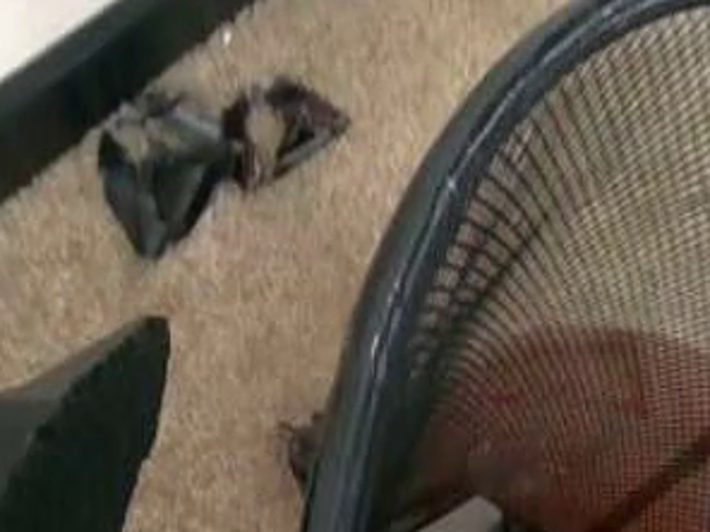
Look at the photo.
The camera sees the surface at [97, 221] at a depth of 390 mm.
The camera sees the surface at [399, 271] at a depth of 119 mm.
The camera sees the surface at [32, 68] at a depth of 353 mm.
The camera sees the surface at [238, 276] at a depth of 398 mm.
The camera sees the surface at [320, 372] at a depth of 391 mm.
